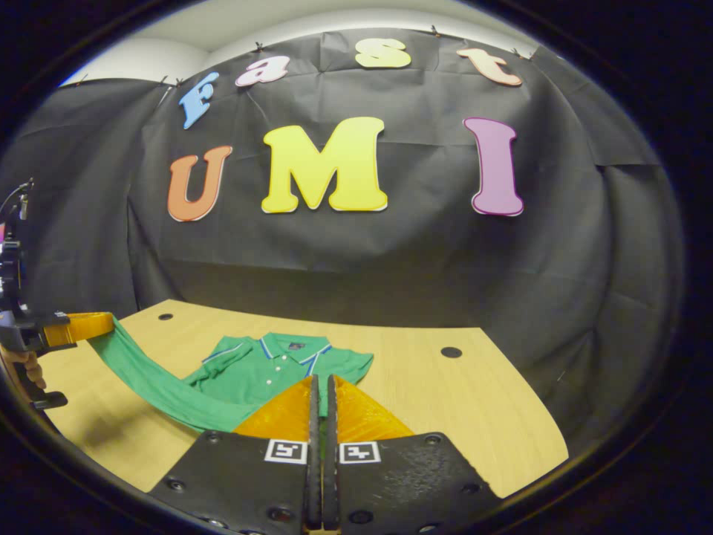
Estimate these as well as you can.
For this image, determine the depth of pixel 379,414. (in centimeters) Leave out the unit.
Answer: 9
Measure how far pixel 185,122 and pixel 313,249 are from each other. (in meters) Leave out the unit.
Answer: 0.84
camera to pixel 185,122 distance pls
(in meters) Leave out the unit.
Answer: 0.60
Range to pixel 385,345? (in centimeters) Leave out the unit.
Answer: 55
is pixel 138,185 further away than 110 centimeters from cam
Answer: nope
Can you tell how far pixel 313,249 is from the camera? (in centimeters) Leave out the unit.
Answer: 61
